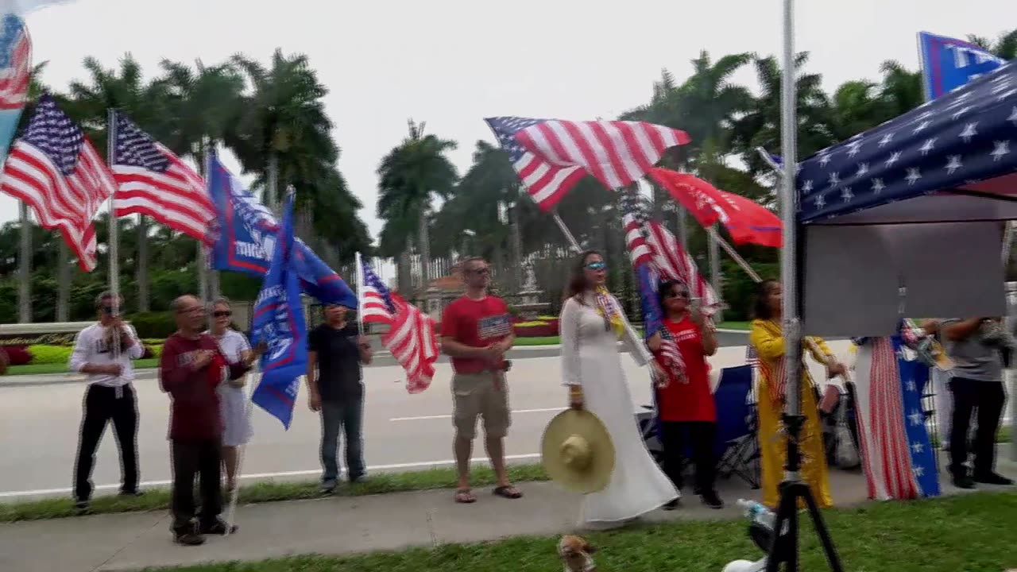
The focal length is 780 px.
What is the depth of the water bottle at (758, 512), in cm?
368.6
